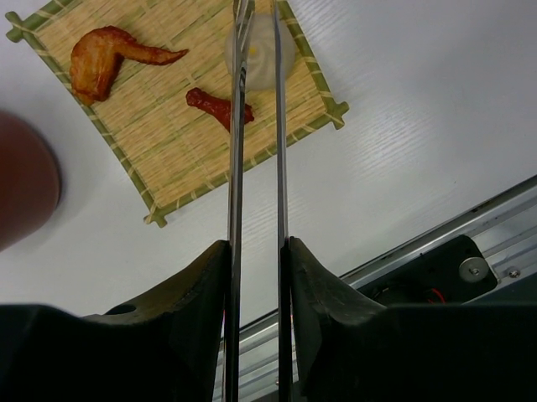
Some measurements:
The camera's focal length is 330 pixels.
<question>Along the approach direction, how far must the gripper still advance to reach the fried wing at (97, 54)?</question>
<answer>In the pointing direction, the distance still to close between the jaws and the fried wing at (97, 54) is 19.7 centimeters.</answer>
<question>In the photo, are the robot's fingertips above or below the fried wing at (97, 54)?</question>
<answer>In the photo, the robot's fingertips are below the fried wing at (97, 54).</answer>
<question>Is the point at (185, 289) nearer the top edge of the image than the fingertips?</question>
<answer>No.</answer>
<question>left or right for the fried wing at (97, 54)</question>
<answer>Aligning the TCP with the fried wing at (97, 54) requires a shift to the left.</answer>
